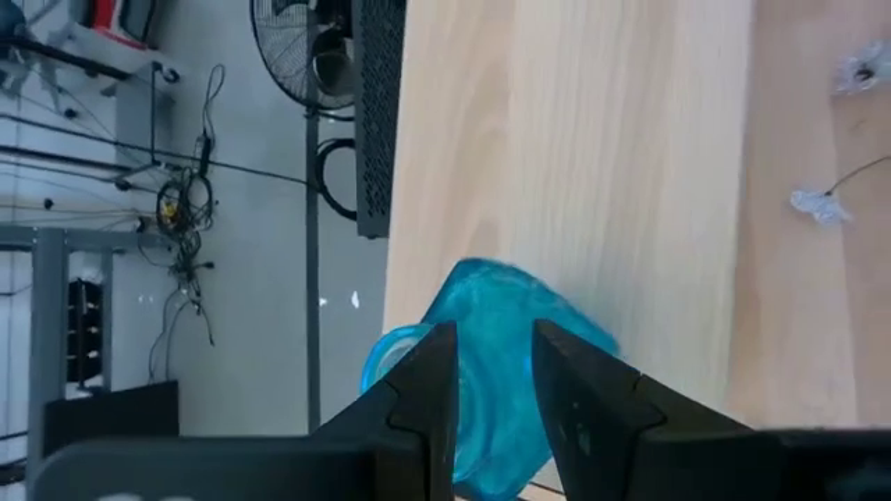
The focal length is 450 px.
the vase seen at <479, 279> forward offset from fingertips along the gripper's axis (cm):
5.4
